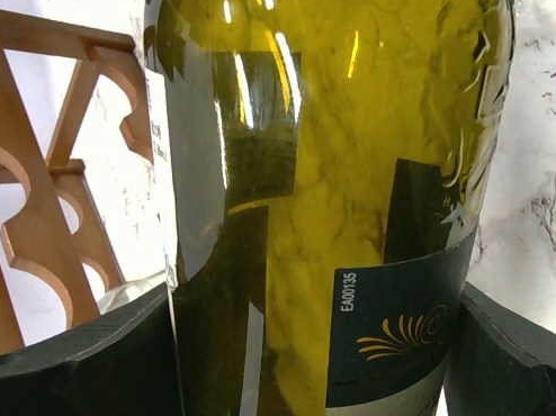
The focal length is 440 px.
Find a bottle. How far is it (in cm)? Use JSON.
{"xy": [328, 83], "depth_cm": 6.8}
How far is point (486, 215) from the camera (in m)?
0.23
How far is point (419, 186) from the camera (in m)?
0.08
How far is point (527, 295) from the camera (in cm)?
22.4
